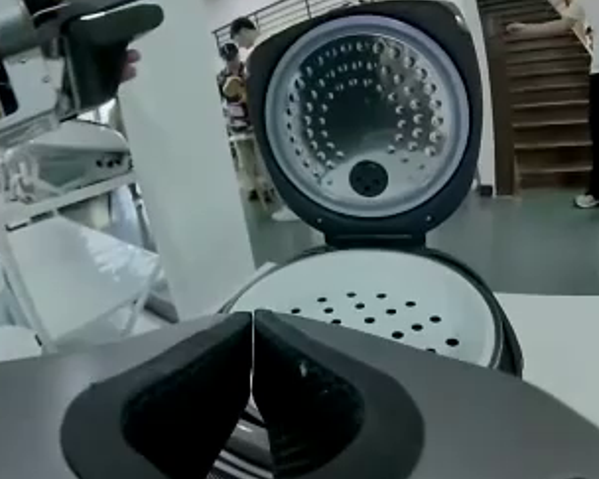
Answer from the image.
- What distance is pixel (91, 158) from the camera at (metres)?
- 0.807 meters
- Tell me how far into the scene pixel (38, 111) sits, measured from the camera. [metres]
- 0.132 meters
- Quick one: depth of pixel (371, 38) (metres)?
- 0.261 meters
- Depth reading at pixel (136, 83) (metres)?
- 0.679 meters
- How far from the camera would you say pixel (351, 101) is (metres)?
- 0.313 meters
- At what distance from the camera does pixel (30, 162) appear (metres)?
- 0.636 meters
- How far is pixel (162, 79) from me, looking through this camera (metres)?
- 0.701 meters
